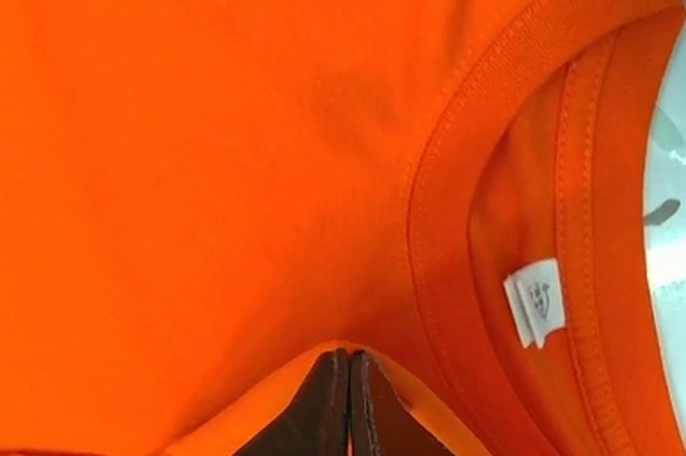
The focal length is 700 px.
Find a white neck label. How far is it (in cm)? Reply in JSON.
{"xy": [535, 302], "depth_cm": 23.4}
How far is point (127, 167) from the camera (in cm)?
24.9
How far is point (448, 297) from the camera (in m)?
0.241
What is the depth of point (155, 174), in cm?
24.8
